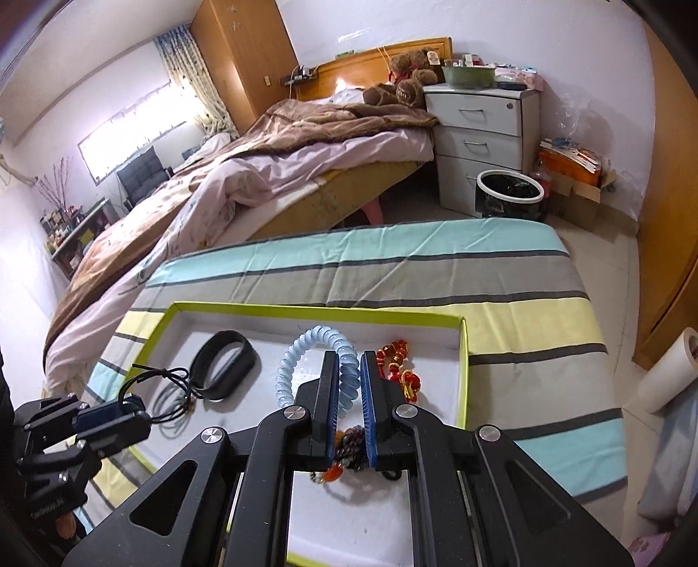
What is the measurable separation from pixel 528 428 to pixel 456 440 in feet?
0.304

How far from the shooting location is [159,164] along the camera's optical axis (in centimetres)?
186.2

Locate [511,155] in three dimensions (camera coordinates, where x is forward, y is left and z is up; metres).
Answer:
(0.748, -0.598, 0.498)

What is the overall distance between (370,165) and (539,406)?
890 mm

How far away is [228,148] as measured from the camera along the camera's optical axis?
166.1cm

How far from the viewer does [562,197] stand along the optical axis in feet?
2.707

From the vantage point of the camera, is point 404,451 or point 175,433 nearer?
point 404,451

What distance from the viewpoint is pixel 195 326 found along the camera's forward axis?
254 millimetres

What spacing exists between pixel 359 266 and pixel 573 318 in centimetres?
19.4

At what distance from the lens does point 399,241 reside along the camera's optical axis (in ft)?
0.841

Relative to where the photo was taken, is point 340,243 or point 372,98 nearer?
point 340,243

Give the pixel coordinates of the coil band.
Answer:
[301,349]

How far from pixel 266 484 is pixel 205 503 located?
16mm

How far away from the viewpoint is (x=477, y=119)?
0.737 m

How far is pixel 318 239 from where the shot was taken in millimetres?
295

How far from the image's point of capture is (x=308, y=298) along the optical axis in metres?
0.242

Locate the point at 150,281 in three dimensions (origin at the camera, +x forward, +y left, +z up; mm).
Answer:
(377, 343, 21)

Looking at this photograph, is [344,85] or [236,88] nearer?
[344,85]

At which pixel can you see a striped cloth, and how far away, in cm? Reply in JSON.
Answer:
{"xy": [436, 271], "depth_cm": 22.0}
